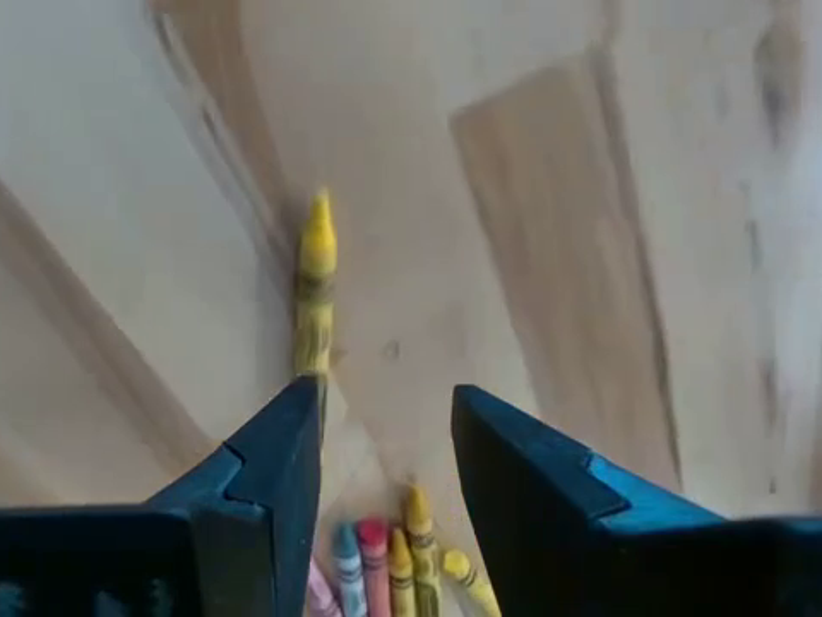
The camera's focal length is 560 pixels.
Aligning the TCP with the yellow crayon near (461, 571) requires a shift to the right.
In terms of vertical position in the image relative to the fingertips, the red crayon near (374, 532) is further down.
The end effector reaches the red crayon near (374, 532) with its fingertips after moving 0.1 cm to the left, 7.6 cm down and 4.8 cm forward.
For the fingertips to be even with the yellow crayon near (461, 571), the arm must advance 5.9 cm.
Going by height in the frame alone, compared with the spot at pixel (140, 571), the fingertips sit higher.
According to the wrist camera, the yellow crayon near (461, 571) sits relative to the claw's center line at 10.4 cm down.
